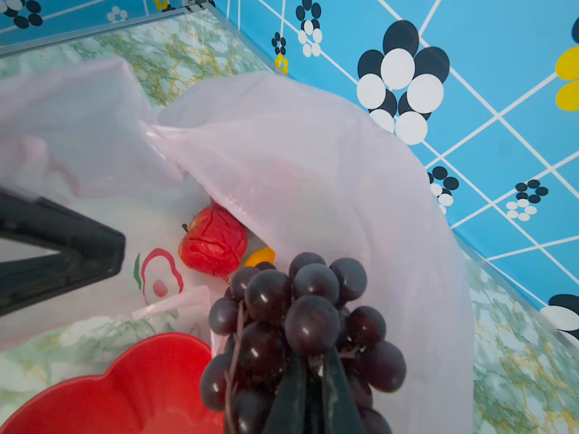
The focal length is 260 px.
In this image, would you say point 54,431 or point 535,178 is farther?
point 535,178

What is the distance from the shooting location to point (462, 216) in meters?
0.448

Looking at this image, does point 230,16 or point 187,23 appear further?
point 230,16

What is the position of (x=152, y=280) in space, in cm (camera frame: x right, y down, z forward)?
(-15.0, 6.6, 30.2)

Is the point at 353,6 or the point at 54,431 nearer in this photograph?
the point at 54,431

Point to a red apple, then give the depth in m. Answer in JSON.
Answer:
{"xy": [212, 245], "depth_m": 0.279}

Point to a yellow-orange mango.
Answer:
(258, 256)

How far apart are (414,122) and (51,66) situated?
544mm

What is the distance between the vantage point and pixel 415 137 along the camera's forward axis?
43.0 cm

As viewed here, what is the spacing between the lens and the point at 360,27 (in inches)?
15.59

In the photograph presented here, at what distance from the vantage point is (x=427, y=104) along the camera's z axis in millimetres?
390

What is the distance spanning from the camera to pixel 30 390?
246 millimetres

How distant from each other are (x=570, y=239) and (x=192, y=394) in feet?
1.749

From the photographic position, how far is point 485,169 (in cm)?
38.4

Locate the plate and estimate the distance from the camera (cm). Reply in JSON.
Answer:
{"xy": [118, 388], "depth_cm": 23.2}

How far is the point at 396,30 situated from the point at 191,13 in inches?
15.48

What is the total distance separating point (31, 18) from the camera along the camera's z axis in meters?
0.434

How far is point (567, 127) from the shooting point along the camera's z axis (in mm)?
294

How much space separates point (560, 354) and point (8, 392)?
69.2 centimetres

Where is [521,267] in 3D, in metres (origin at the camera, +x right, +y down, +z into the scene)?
(0.406, 0.082, 0.424)
